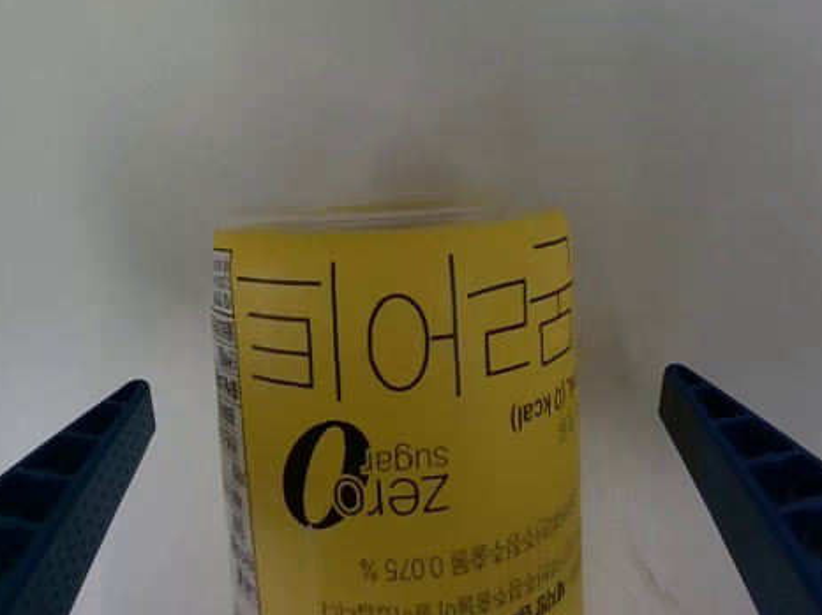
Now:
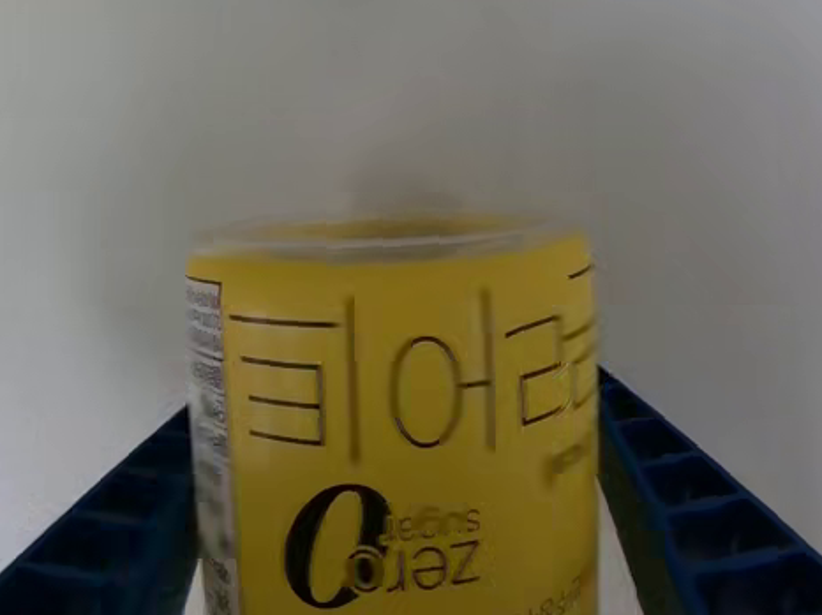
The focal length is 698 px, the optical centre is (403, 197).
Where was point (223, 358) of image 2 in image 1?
[233, 314]
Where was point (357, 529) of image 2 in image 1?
[341, 460]
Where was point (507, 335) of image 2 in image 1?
[469, 296]
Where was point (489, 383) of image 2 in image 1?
[454, 337]
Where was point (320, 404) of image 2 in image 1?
[309, 352]
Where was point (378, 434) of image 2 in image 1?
[358, 378]
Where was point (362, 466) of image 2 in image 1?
[345, 405]
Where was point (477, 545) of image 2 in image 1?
[446, 479]
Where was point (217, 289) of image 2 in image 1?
[229, 256]
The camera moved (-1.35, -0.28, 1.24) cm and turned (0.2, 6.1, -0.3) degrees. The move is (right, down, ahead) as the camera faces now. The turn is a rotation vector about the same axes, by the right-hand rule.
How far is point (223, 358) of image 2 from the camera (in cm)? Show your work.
Same point in image 1: (233, 314)
Lens distortion: small
With the camera's turn undone = (233, 314) rotated by (-0.2, -6.1, 0.3) degrees = (151, 319)
Disparity in x = 151 − 223 = -72 px
Pixels from centre = 151 − 403 = -252 px
Depth = (focal length × move right − pixels from centre × move ahead) / disparity = (698 × (-1.35) − (-252) × 1.24) / (-72) = (-942.3 − (-312.48)) / (-72) = -629.82 / (-72) = 8.7 cm
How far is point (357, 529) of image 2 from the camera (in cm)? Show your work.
Same point in image 1: (341, 460)
Lens distortion: small
With the camera's turn undone = (341, 460) rotated by (-0.2, -6.1, 0.3) degrees = (264, 466)
Disparity in x = 264 − 357 = -93 px
Pixels from centre = 264 − 403 = -139 px
Depth = (focal length × move right − pixels from centre × move ahead) / disparity = (698 × (-1.35) − (-139) × 1.24) / (-93) = (-942.3 − (-172.36)) / (-93) = -769.94 / (-93) = 8.3 cm
